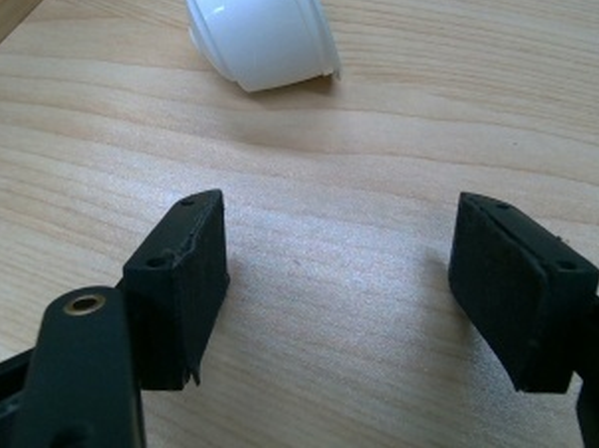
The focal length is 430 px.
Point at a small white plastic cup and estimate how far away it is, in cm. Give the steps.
Pixel: (260, 32)
Endpoints: (191, 31), (330, 31)
Span in the image = 330 − 191 = 139 px
Physical span ≈ 3.9 cm
Depth = focal length × physical span ÷ span in the image = 430 × 3.9 ÷ 139 = 12.1 cm
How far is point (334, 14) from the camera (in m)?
0.158
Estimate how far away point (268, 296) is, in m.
0.106
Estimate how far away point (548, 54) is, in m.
0.149
